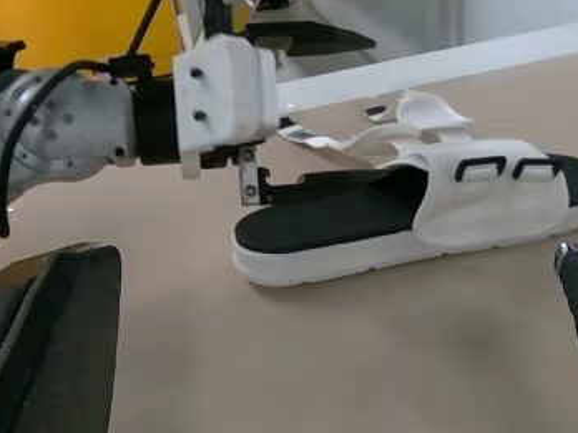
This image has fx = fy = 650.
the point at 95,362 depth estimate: 8.4 cm
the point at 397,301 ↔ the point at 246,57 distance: 17.0 cm
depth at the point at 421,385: 32.9 cm
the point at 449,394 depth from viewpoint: 32.1 cm
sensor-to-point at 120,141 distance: 34.4 cm
